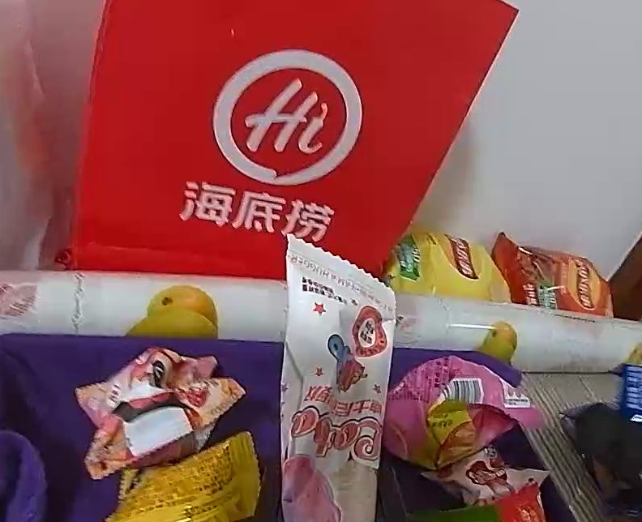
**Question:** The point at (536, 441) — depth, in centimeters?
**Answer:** 36.5

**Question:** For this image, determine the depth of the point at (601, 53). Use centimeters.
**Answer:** 42.0

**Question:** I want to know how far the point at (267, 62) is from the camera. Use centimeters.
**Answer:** 25.4

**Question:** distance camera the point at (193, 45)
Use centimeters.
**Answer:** 23.7

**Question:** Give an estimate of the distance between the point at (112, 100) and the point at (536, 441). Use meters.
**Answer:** 0.391

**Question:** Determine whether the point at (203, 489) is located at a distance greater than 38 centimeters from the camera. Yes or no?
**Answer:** No

